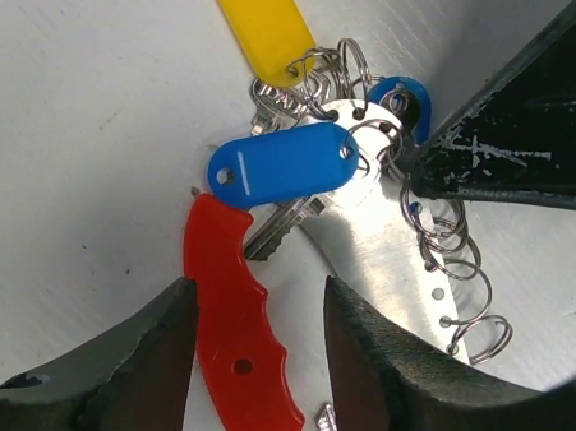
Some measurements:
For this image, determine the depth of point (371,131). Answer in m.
0.171
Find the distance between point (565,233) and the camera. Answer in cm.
18.3
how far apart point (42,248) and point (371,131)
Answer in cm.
11.6
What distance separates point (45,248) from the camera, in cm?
16.1
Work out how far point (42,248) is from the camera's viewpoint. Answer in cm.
16.1
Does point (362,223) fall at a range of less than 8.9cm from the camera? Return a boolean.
false
